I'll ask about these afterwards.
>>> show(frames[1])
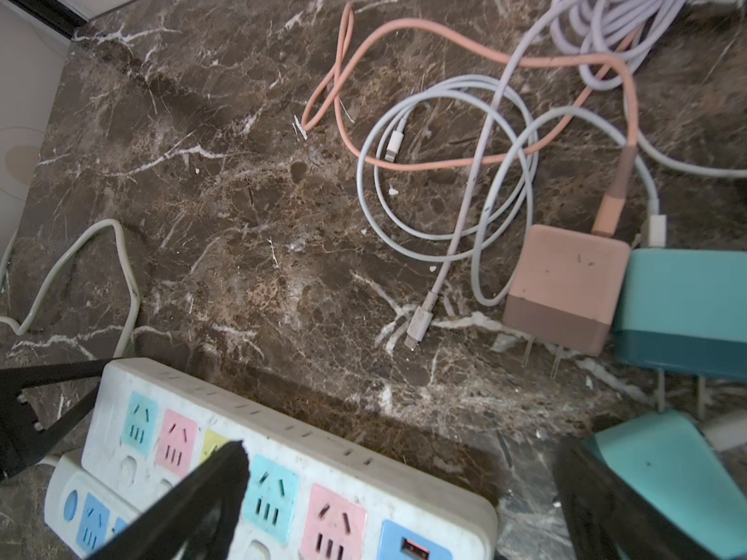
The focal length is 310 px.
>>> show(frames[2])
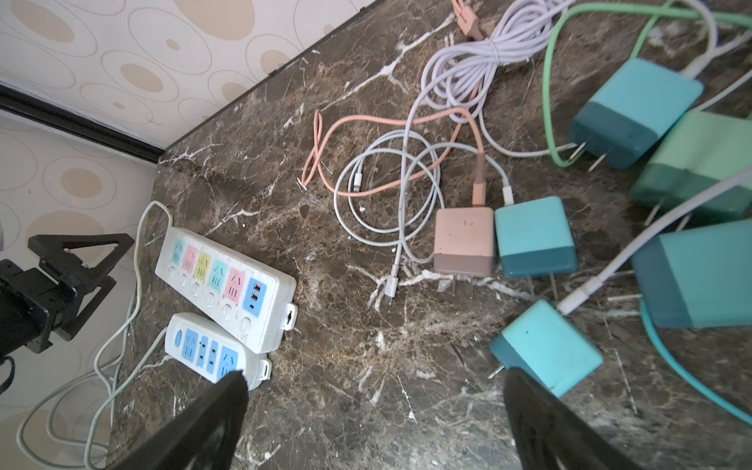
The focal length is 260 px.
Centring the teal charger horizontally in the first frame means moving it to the left.
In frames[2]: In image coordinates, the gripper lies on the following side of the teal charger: left.
